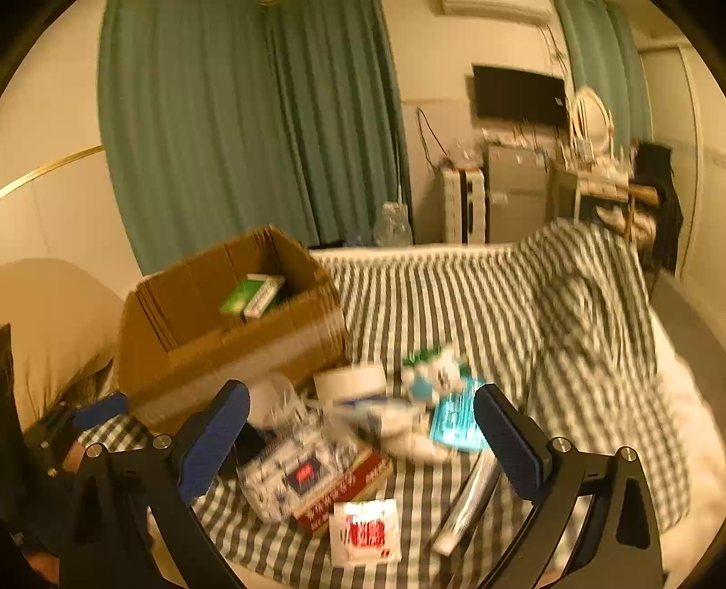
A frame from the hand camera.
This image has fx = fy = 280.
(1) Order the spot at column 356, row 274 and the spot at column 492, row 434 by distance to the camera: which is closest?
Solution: The spot at column 492, row 434
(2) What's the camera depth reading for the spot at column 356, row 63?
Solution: 1.546 m
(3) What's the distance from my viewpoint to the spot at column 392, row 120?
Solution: 1.771 m
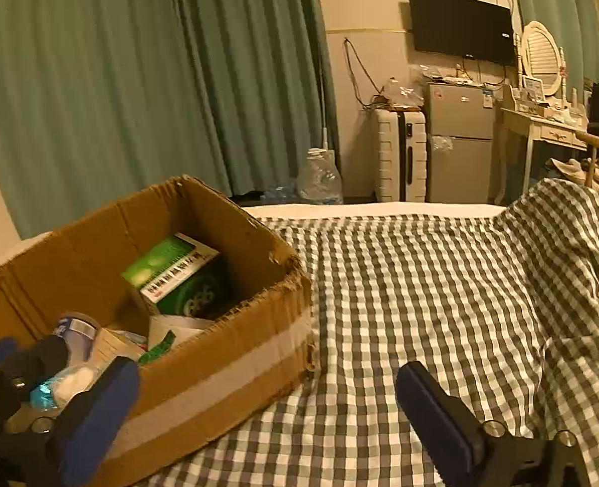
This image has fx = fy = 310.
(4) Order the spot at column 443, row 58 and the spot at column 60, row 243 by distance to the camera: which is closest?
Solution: The spot at column 60, row 243
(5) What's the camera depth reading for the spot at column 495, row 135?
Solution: 1.566 m
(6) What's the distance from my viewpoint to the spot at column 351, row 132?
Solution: 1.968 m
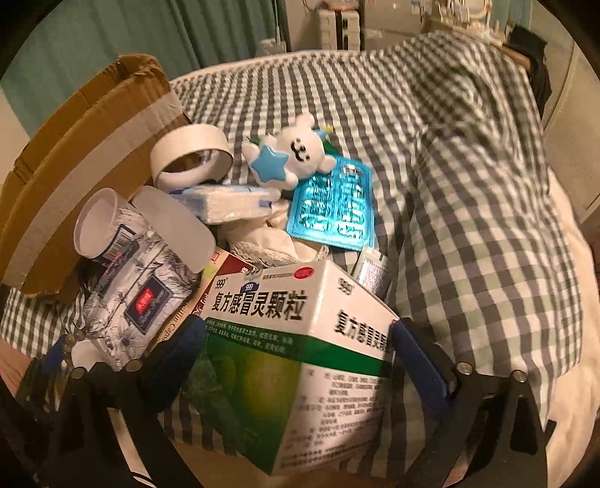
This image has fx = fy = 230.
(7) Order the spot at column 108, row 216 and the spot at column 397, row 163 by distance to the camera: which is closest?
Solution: The spot at column 108, row 216
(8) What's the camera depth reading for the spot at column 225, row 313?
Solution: 0.109 m
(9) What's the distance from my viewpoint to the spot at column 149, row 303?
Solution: 0.137 m
